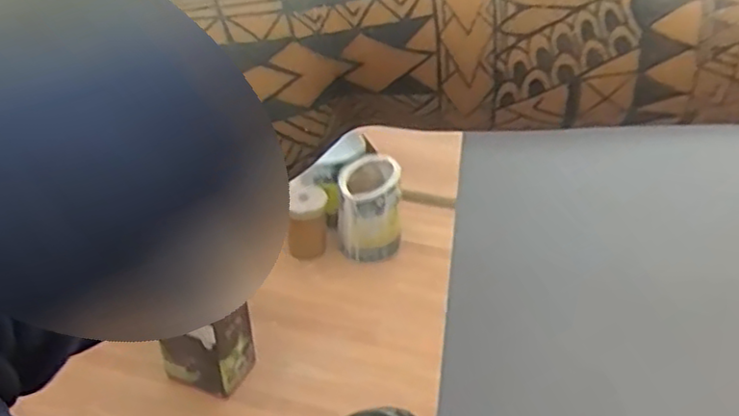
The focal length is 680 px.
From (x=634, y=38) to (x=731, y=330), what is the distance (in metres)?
0.227

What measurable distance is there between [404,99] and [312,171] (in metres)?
1.333

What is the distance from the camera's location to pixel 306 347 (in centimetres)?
146.2

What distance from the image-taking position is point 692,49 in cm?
25.6

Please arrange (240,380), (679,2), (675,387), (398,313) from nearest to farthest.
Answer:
(679,2) < (675,387) < (240,380) < (398,313)

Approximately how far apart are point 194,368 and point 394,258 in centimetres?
56.2

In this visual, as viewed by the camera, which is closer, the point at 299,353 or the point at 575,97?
the point at 575,97

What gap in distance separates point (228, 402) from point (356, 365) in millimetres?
286

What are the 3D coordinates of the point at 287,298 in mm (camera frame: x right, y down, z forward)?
(-185, 203, 1527)

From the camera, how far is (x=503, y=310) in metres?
0.472

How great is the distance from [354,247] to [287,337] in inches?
10.55

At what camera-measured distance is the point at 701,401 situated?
0.406 metres

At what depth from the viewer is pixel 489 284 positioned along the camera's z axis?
0.462m

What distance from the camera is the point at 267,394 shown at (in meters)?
1.350

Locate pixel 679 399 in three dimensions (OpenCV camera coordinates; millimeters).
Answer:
(188, 116, 411)

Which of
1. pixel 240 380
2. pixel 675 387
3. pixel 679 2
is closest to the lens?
pixel 679 2

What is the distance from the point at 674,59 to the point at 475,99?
0.248 feet

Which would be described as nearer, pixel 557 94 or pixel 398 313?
pixel 557 94

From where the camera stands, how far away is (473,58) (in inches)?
10.32

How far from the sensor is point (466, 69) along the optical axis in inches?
10.40

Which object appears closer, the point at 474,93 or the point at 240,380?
the point at 474,93

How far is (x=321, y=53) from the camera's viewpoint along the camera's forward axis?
0.869ft

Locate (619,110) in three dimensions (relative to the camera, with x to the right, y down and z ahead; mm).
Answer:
(102, -40, 277)
